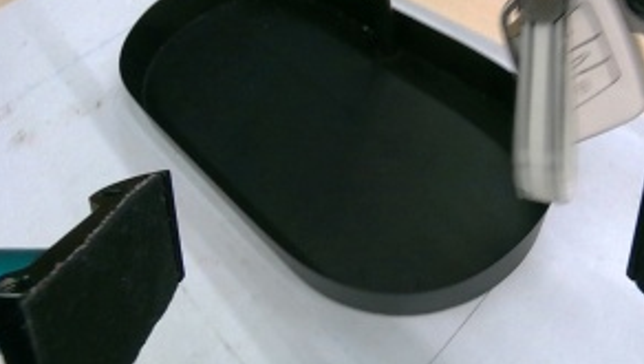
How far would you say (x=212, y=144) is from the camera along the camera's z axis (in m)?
0.295

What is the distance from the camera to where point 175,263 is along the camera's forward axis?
9.2cm

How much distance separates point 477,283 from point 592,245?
67 mm

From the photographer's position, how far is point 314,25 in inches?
13.38

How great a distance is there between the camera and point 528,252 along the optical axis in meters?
0.219

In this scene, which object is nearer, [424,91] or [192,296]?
[192,296]

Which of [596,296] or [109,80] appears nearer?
[596,296]

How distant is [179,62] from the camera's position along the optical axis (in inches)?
13.62

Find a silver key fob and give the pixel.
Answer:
(574, 60)

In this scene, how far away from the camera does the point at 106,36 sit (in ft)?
1.260

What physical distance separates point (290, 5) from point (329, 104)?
0.347 ft

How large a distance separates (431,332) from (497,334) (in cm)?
2.9

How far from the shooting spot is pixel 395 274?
22.7cm

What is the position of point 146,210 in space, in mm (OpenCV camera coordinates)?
(-29, 5, 82)

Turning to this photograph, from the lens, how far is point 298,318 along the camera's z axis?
0.227m

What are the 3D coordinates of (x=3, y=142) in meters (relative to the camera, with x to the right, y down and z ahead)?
(-0.215, -0.027, 0.335)

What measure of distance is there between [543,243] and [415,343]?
3.09 inches

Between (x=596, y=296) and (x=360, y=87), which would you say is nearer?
(x=596, y=296)
